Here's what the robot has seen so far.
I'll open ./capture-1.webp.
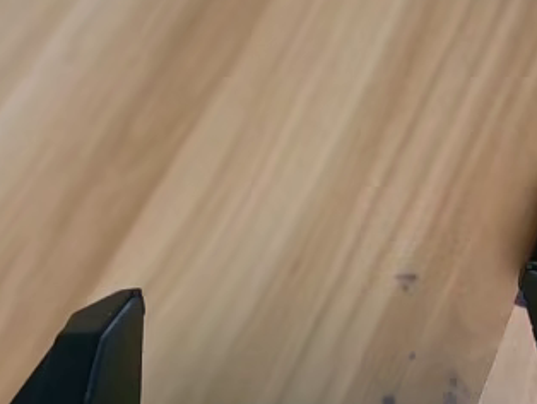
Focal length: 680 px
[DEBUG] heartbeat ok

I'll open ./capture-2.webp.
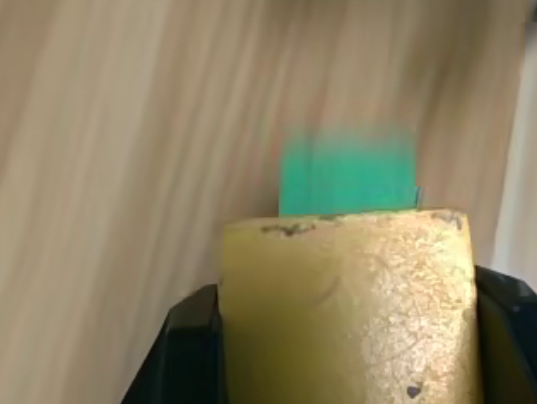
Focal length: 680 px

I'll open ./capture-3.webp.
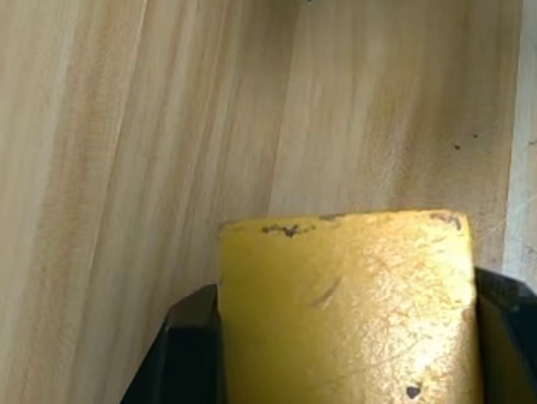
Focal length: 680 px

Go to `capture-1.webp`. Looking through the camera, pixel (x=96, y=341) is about 96 mm away.
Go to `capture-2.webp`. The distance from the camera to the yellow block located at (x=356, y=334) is 108 mm.
